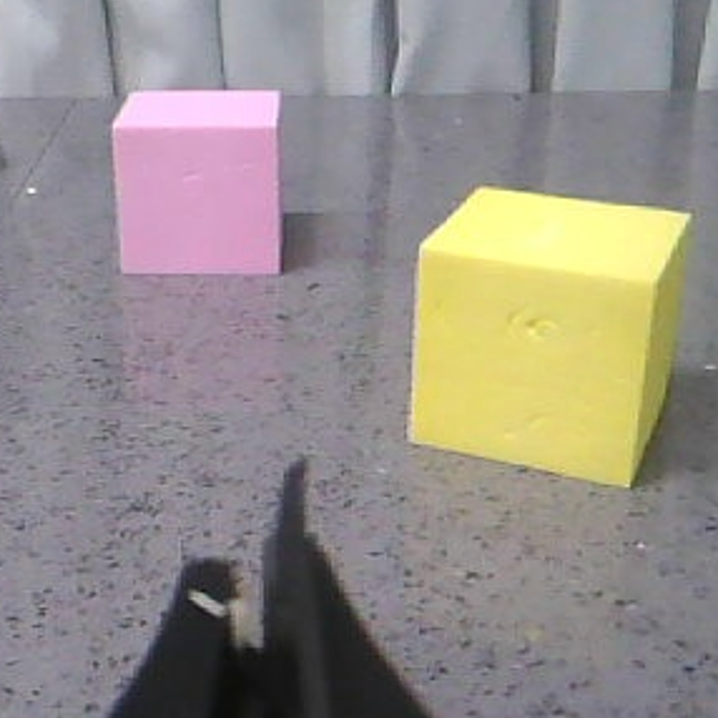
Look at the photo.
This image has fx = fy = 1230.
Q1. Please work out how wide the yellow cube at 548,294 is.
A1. 68 millimeters

